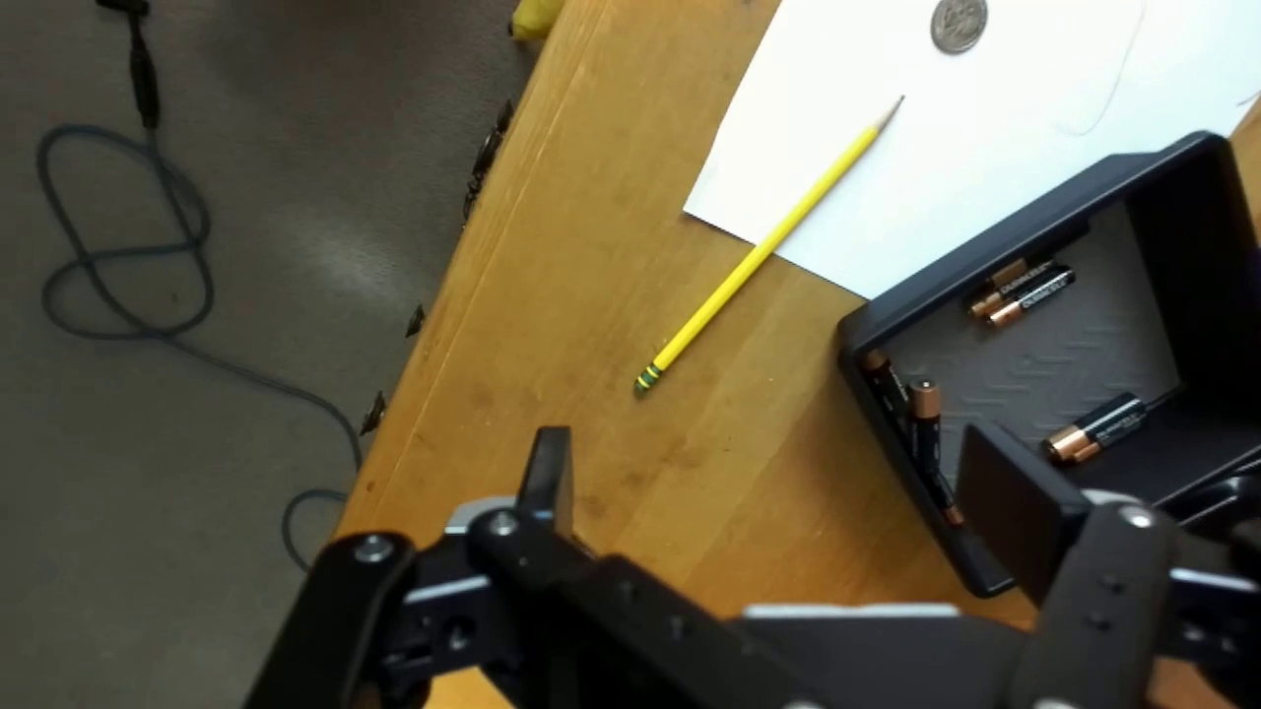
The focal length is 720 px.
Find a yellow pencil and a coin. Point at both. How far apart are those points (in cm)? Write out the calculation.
Yellow pencil: pixel (763, 249), depth ≈ 32.7 cm
Coin: pixel (948, 35), depth ≈ 30.0 cm
Gap in the image plane ≈ 11.1 cm
Depth gap = 32.7 - 30.0 = 2.7 cm
Straight-line distance = √(gap in the image plane² + depth gap²) = √(11.1² + 2.7²) = 11.4 cm
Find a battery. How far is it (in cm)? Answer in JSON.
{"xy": [1057, 279], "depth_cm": 33.9}
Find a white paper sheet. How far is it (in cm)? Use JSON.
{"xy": [1092, 77], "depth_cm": 31.2}
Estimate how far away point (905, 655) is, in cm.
8.9
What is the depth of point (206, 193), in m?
1.046
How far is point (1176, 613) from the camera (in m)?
0.112
